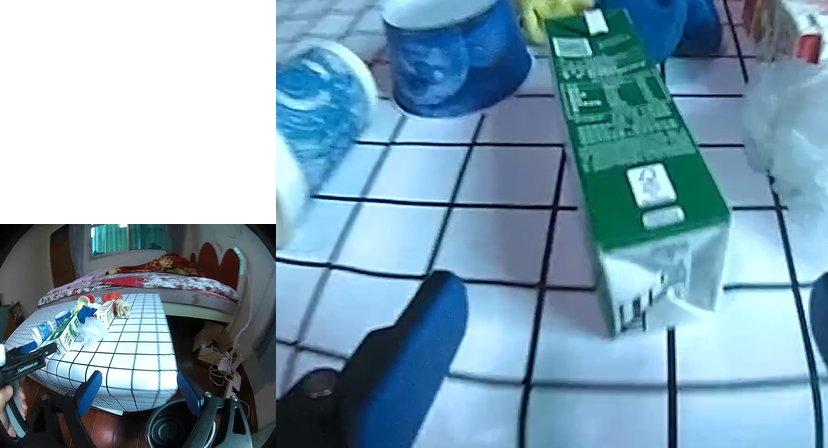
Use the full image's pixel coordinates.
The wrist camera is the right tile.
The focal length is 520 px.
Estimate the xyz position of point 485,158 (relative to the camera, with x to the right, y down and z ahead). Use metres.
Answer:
(-0.031, -0.030, 0.235)

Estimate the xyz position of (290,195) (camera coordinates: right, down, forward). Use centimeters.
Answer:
(-10.5, -0.8, 18.6)

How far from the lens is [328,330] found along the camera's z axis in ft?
0.598

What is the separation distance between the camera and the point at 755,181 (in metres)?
0.204

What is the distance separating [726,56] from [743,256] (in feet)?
0.457

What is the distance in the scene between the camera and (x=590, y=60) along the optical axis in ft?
0.607

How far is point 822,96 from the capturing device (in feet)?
0.509

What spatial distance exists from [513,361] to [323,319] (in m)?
0.079

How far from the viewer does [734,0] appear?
1.019 ft

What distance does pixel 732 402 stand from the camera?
0.146 m

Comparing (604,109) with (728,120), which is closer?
(604,109)

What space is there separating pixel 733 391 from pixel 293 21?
41.4 centimetres

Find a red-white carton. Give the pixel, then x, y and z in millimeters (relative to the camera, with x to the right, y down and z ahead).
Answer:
[804, 10], at (115, -96, 199)

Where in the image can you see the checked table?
[817, 374]

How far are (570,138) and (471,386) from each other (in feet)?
0.287

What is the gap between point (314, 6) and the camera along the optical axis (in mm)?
380

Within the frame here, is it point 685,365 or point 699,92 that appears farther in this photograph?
point 699,92

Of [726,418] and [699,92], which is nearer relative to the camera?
[726,418]

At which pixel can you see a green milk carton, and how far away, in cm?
(628, 149), 14.8 cm

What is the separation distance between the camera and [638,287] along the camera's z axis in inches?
5.69
